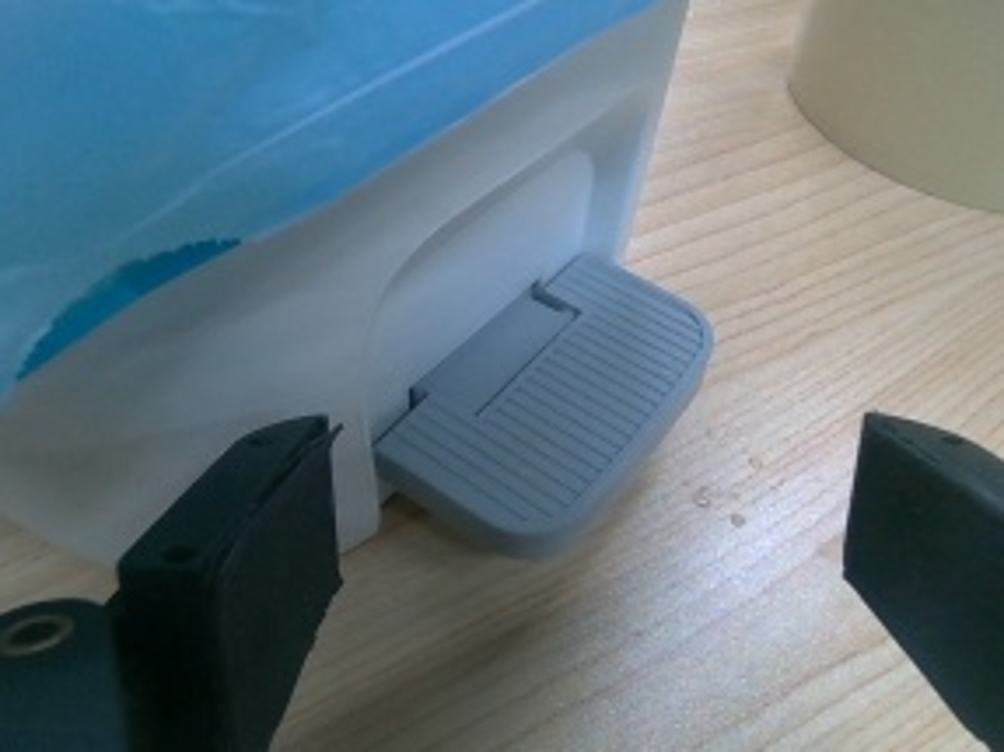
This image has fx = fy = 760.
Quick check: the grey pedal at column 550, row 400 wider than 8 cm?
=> No.
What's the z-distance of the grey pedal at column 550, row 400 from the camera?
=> It's 0.145 m away.
